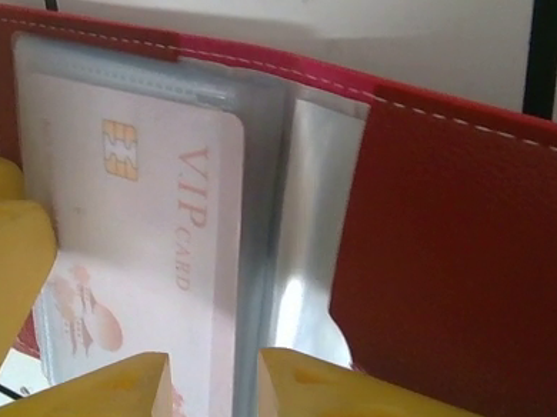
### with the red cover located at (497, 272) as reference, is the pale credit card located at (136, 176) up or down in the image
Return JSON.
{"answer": "up"}

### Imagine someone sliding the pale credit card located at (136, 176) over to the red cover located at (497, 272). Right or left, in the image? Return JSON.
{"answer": "right"}

